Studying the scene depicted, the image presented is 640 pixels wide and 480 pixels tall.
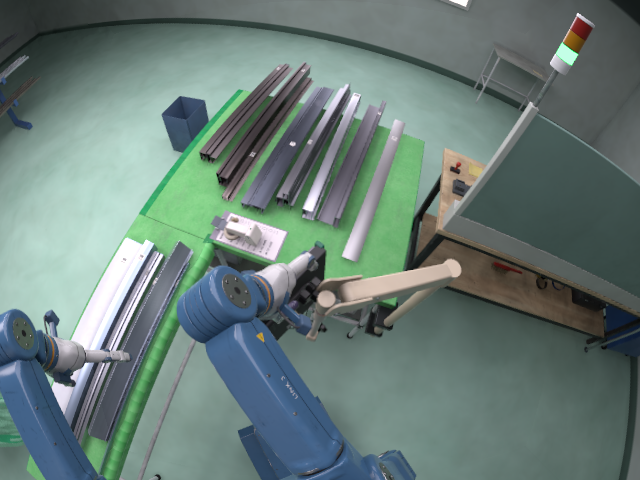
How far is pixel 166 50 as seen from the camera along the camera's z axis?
3673 mm

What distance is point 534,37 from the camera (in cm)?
279.6

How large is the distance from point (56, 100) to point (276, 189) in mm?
4479

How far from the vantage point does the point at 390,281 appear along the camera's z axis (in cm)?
60.7

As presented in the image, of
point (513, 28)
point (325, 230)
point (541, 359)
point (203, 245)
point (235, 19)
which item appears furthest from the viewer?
point (235, 19)

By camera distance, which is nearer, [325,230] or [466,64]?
[325,230]

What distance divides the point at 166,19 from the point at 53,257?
4901mm

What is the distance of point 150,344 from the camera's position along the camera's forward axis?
102.9 cm

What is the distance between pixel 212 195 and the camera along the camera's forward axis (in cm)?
140.4

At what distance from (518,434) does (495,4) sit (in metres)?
4.77

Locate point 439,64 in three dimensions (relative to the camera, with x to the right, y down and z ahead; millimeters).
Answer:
(1789, -2627, 3801)

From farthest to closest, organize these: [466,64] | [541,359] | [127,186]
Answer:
[466,64], [127,186], [541,359]

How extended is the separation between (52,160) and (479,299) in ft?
14.76

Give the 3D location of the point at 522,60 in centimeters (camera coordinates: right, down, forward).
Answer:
(278.4, -246.8, 302.9)

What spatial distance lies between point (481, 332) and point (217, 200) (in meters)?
2.08

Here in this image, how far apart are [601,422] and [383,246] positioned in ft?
9.89

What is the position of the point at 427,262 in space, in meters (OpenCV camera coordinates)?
(0.751, 0.157, 2.038)

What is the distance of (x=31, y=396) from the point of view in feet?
0.69

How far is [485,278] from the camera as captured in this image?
79.58 inches

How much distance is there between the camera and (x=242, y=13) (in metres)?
3.93

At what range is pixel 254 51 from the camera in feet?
12.13

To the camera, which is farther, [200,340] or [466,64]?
[466,64]

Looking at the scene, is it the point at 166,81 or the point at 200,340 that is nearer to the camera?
the point at 200,340
